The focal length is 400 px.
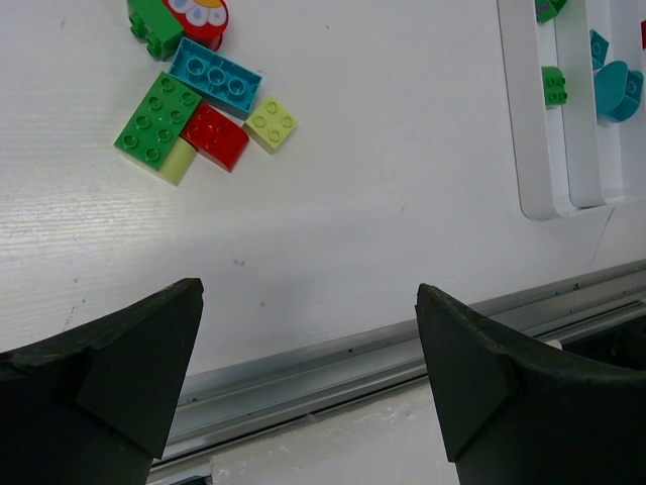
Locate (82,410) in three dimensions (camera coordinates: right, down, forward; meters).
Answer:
(-0.047, 0.032, 0.077)

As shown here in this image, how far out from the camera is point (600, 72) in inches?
18.17

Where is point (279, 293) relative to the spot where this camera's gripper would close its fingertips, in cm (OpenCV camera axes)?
(-3.1, 2.4, 18.9)

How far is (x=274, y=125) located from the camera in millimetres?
316

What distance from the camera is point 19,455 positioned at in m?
0.065

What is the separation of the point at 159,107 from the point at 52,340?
0.737ft

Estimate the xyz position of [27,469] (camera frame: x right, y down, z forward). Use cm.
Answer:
(-5.1, 3.8, 6.7)

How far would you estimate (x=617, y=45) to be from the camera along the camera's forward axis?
48.6cm

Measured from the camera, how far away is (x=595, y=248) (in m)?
0.494

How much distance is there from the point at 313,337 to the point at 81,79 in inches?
10.59

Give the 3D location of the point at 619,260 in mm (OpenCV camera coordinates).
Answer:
(389, 18, 514)

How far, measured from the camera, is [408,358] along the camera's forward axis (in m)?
0.400

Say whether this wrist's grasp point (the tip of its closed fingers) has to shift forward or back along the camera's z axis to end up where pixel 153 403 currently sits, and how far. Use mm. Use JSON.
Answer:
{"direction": "back", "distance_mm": 40}

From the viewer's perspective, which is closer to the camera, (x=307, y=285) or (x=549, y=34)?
(x=307, y=285)

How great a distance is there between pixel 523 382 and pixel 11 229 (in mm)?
318

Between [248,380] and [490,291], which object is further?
[490,291]

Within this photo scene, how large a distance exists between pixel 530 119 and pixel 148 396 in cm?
44.1

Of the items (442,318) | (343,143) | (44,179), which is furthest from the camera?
(343,143)

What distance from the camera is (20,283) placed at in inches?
10.60

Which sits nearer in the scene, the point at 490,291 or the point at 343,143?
the point at 343,143

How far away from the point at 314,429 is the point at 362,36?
0.359 meters

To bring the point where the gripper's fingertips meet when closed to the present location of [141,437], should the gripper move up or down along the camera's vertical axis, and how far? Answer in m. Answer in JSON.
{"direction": "down", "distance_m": 0.033}

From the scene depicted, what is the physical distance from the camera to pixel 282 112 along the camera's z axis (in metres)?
0.318

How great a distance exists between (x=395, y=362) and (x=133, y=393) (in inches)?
12.96

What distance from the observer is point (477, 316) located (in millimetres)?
107

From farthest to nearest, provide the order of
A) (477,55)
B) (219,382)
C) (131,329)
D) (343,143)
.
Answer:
(477,55)
(343,143)
(219,382)
(131,329)

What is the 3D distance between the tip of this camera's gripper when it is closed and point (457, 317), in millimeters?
61
